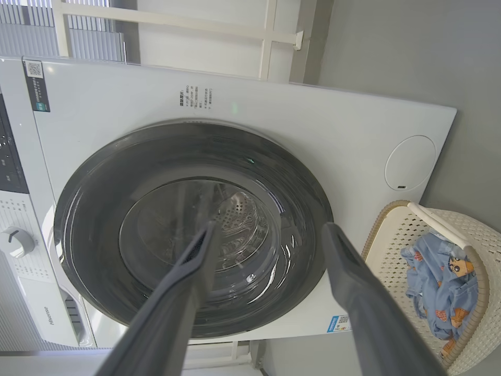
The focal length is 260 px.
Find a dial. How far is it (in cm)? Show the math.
Position in the image: (12, 242)
Endpoints: (7, 228), (23, 255)
Apparent span = √((23 − 7)² + (255 − 228)²) = 31 px
True span ≈ 5.3 cm
Distance = focal length × true span / apparent span = 260 × 5.3 / 31 = 44.5 cm
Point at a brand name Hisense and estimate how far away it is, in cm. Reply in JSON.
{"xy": [48, 314], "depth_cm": 50.6}
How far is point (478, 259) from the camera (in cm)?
29.3
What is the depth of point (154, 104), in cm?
36.9
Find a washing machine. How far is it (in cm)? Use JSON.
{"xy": [295, 120], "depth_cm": 40.9}
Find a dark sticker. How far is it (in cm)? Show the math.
Position in the image: (36, 86)
Endpoints: (32, 60), (40, 111)
Apparent span = √((40 − 32)² + (111 − 60)²) = 52 px
True span ≈ 6.7 cm
Distance = focal length × true span / apparent span = 260 × 6.7 / 52 = 33.5 cm
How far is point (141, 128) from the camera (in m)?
0.375
